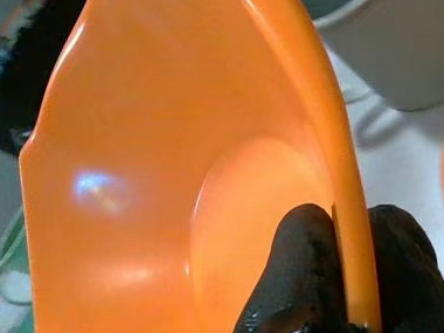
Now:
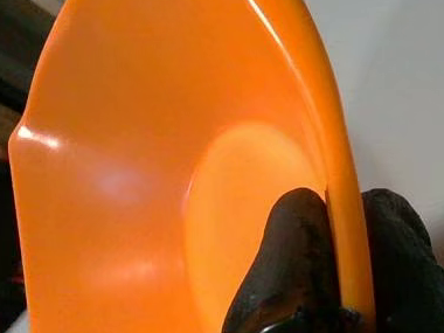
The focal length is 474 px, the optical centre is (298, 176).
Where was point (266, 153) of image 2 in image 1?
moved
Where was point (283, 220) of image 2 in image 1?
on the gripper
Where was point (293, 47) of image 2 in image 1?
moved
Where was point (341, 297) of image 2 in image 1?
on the gripper
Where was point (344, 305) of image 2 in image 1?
on the gripper
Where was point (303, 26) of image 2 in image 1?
moved
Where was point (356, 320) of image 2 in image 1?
on the gripper
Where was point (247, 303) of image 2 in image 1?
on the gripper
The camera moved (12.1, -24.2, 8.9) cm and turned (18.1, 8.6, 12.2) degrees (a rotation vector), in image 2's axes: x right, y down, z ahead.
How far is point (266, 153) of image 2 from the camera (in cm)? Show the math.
Same point in image 1: it moved, so can't triangulate
Depth ≈ 14.5 cm
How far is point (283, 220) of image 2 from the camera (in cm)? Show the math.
Same point in image 1: it moves with the camera, so can't triangulate
Depth ≈ 7.5 cm
